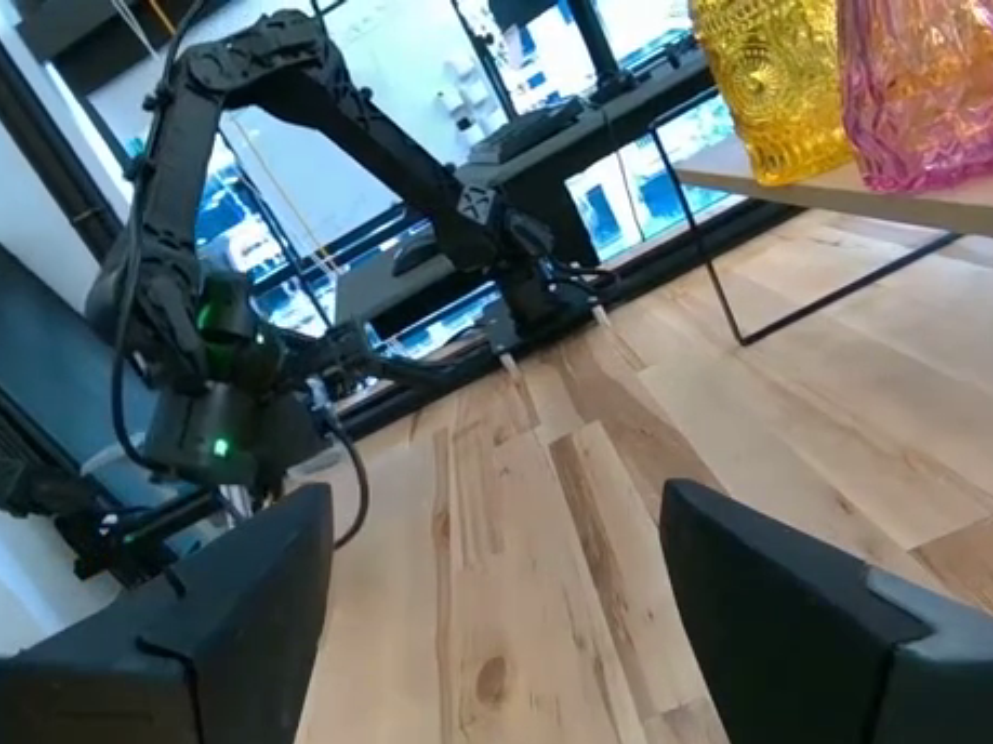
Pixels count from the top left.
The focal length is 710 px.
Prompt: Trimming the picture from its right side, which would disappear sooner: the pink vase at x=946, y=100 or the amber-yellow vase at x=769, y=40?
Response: the pink vase

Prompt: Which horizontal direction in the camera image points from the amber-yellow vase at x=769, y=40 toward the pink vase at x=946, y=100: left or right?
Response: right

